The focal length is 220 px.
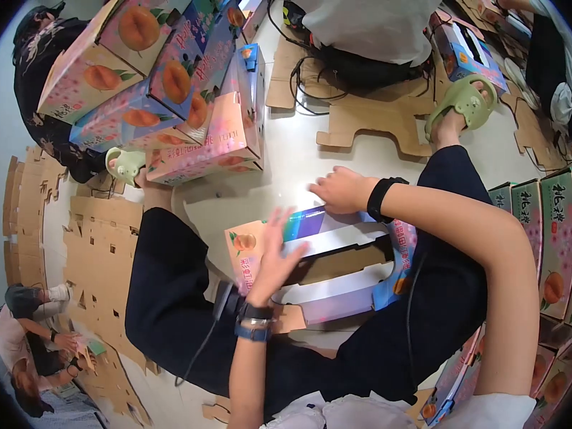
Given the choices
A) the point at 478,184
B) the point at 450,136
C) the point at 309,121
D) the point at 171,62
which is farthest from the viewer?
the point at 309,121

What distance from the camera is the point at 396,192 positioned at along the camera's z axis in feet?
0.84

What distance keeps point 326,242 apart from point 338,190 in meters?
0.13

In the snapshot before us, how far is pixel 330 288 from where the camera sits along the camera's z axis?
16.62 inches

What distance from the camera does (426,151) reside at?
18.47 inches

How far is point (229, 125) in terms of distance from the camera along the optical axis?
0.38 m

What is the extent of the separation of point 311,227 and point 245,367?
0.29 m

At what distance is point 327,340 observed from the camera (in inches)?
19.00

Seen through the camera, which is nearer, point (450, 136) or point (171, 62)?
point (171, 62)

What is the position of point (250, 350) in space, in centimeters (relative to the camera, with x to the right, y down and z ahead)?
(-5.7, 21.7, 29.9)

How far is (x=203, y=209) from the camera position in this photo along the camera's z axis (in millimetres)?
579

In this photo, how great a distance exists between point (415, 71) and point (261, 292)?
2.388ft

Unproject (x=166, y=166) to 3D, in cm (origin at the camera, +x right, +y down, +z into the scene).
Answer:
(-25.0, -9.8, 40.2)

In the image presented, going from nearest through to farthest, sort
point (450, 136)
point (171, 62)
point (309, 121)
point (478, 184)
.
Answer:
point (171, 62) → point (478, 184) → point (450, 136) → point (309, 121)

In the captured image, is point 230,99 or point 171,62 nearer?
point 171,62

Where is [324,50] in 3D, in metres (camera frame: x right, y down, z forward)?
(0.106, -0.457, 0.482)

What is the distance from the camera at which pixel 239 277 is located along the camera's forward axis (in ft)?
1.50

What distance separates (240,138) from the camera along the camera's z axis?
0.38 m

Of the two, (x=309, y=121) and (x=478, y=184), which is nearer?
(x=478, y=184)

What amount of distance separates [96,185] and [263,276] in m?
0.90

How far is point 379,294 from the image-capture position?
387mm

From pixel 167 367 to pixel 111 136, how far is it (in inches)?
16.07

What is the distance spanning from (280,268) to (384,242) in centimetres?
29.3
